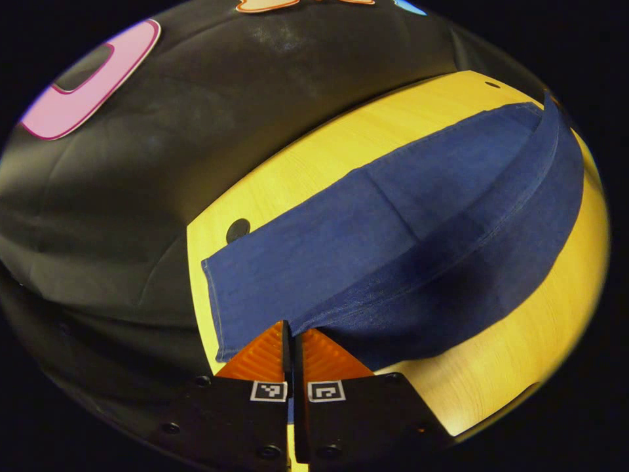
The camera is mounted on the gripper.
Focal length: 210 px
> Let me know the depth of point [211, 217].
Approximately 44.0 cm.
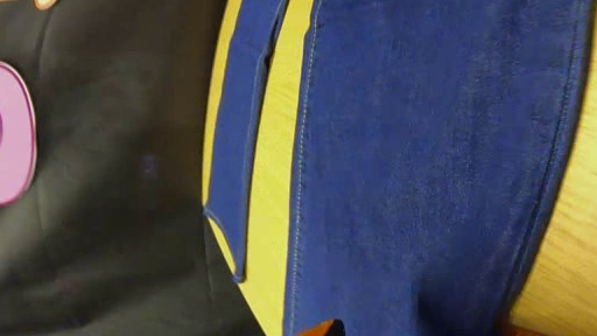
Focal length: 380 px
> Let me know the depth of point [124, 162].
Approximately 69.0 cm.
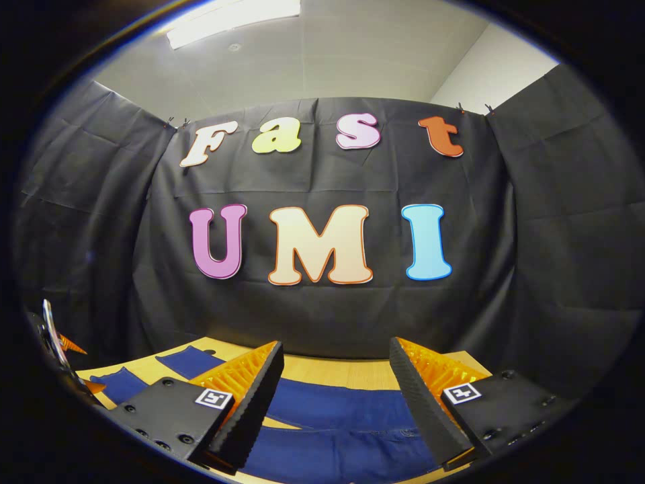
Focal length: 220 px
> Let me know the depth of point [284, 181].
Approximately 76.8 cm.
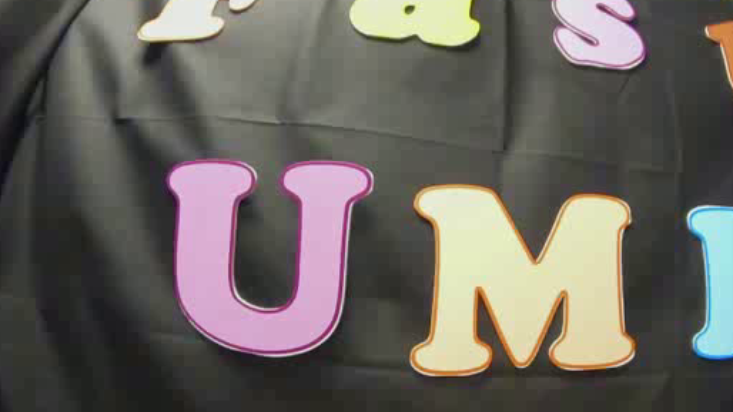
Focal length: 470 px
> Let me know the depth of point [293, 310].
Approximately 60.9 cm.
